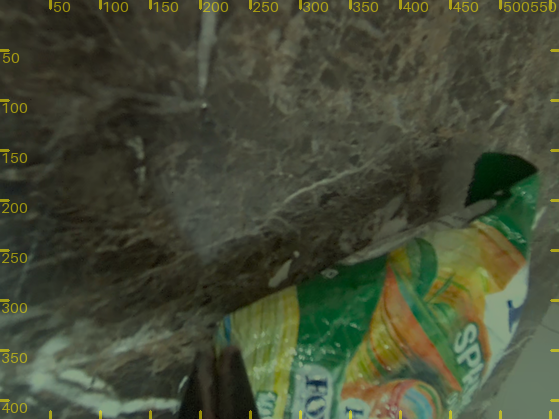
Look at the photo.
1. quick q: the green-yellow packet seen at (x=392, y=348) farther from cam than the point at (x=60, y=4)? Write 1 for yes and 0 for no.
1
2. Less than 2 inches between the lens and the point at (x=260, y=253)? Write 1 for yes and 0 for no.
0
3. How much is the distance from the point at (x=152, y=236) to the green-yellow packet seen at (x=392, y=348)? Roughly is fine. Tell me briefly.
Approximately 3 inches.
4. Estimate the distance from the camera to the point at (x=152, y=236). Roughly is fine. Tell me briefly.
3 inches from the camera.
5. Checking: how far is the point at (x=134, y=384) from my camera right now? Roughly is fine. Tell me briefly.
I'd say 4 inches.
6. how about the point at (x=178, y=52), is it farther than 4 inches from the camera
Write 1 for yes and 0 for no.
0
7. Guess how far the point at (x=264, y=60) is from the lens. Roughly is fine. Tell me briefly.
About 3 inches from the camera.
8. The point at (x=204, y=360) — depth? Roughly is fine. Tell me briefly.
Somewhere near 4 inches.
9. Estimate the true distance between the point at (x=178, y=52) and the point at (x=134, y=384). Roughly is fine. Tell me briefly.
It's about 4 inches.
